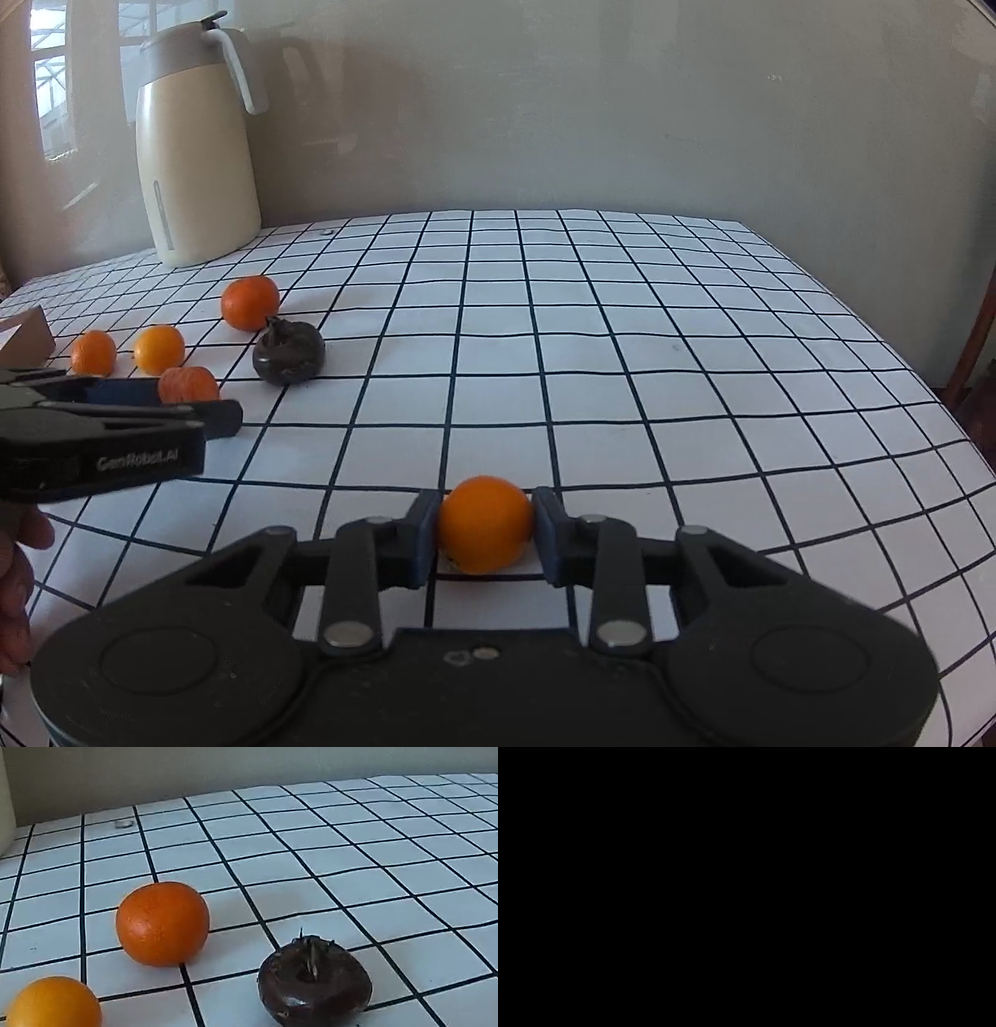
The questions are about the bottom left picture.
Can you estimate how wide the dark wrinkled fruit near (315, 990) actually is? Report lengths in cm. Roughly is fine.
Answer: 4 centimetres
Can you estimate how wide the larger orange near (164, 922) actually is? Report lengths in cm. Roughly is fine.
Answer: 4 centimetres
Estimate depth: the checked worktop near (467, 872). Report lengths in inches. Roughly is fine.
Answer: 12 inches
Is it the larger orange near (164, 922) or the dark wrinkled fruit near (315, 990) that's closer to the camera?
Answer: The dark wrinkled fruit
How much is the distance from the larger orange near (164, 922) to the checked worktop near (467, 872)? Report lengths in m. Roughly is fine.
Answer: 0.21 metres
